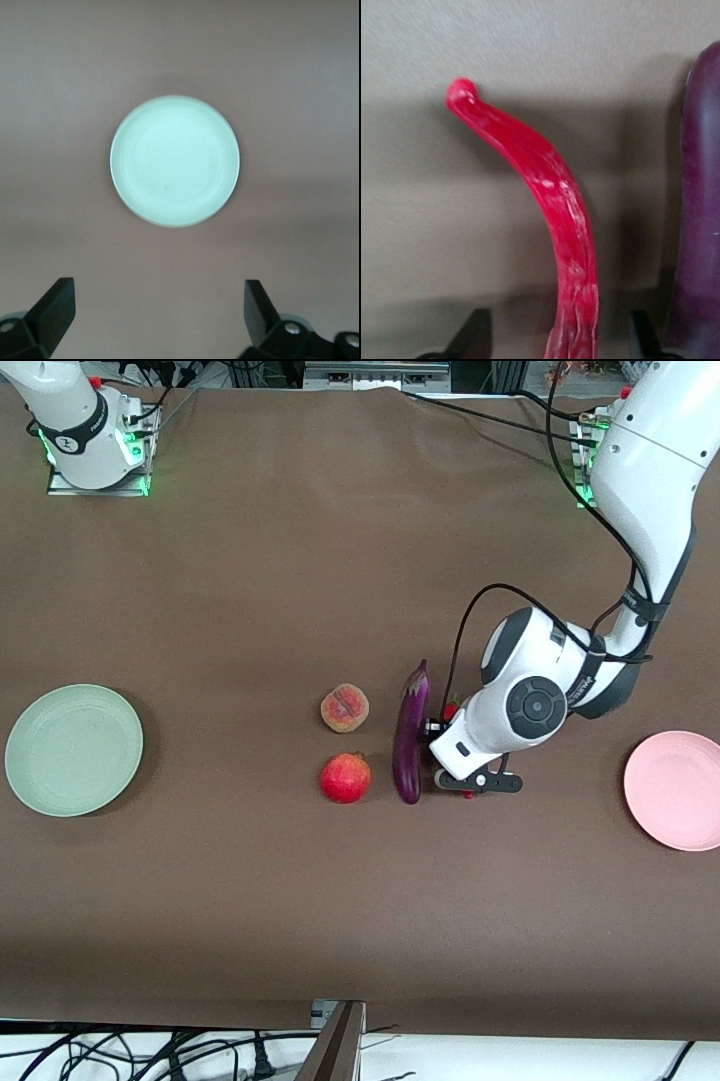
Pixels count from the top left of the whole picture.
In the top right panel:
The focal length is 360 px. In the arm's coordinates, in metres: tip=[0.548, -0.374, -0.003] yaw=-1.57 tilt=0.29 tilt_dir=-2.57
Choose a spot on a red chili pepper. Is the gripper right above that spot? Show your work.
Red chili pepper: at (560, 242)
Spot straight below the gripper: (560, 326)
Error right in the picture ≈ 0.001 m
Error up in the picture ≈ 0.049 m
Picture right, in the arm's axes = (cos(yaw), sin(yaw)) = (cos(-1.57), sin(-1.57)) = (0.001, -1.000)
Picture up, in the arm's axes = (-sin(yaw), cos(yaw)) = (1.000, 0.001)
Move = error right × picture right + error up × picture up = 0.001 × (0.001, -1.000) + 0.049 × (1.000, 0.001) = (0.049, -0.001) m
New position = tip + move = (0.548, -0.374) + (0.049, -0.001) = (0.597, -0.375) m
Length of the move = √(0.049² + (-0.001)²) = 0.049 m
Lined up (within 0.02 m)? 0.049 ≥ 0.02, so no
